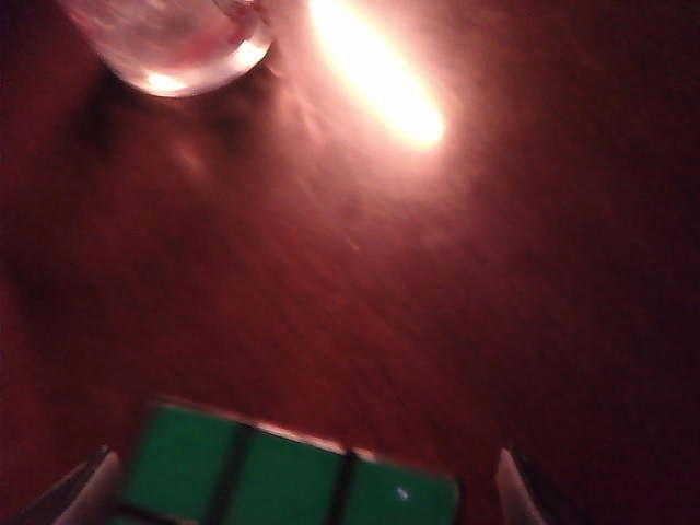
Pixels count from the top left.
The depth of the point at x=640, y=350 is 14.0 cm.
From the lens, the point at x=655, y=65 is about 18.1 cm away.
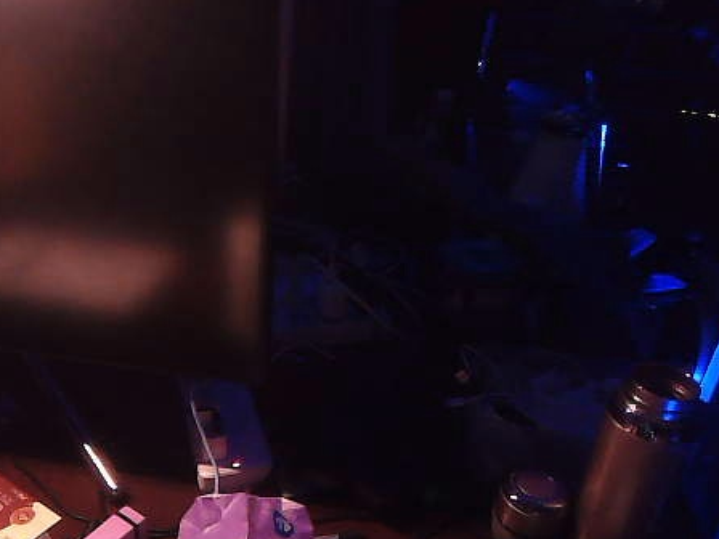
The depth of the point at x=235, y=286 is 62.2 cm.
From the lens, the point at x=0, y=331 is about 67.6 cm away.
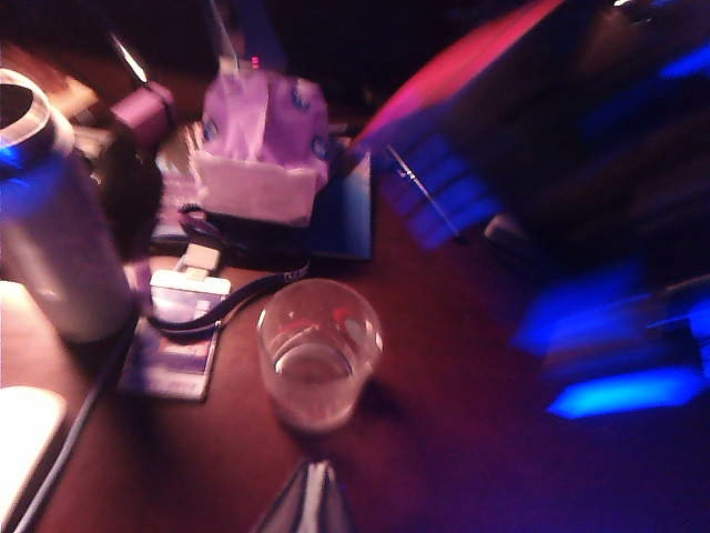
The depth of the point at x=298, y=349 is 40.9 cm.
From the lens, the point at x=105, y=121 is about 51.3 cm away.
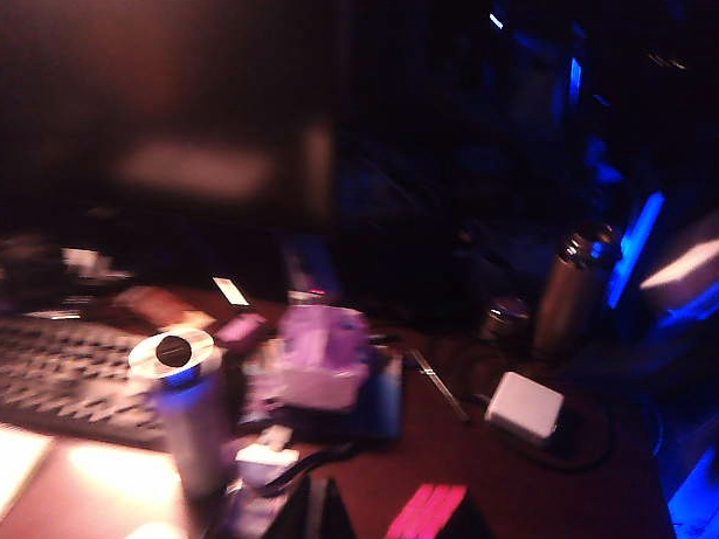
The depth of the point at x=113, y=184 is 78.4 cm.
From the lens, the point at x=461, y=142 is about 108.9 cm away.
